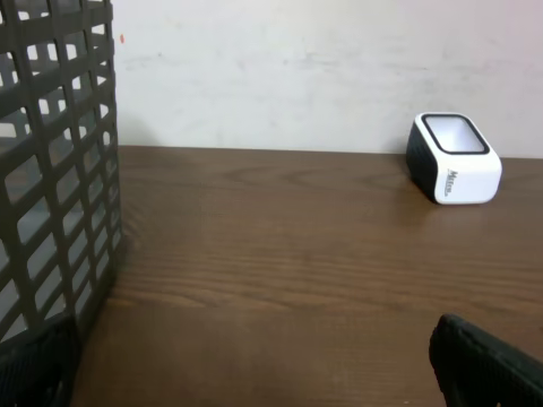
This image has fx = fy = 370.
[request] How far back from the lens is the surface at [196, 380]? (in inches)
[reply] 10.0 inches
[request] Tell me how far into the scene the surface at [433, 154] sits, measured from the camera. (in inches)
[reply] 18.4 inches
[request] Estimate depth: the surface at [147, 171]. (in inches)
[reply] 20.1 inches
[request] depth check: the surface at [467, 57] vs the surface at [138, 233], which is farther
[reply] the surface at [467, 57]
[request] I'd like the distance from the camera to the surface at [209, 19]. (in inches)
[reply] 19.5 inches
[request] Say the depth of the surface at [250, 174]. (in inches)
[reply] 20.6 inches
[request] need distance the surface at [209, 19] to the surface at [467, 57]
(in inches)
[reply] 14.6 inches
